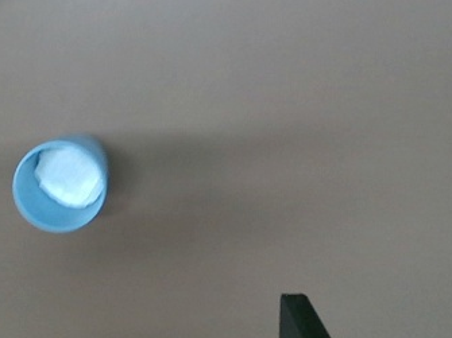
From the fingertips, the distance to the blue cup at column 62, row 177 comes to 13.7 inches.
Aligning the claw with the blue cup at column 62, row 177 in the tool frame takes 3.3 inches left and 1.3 inches down.
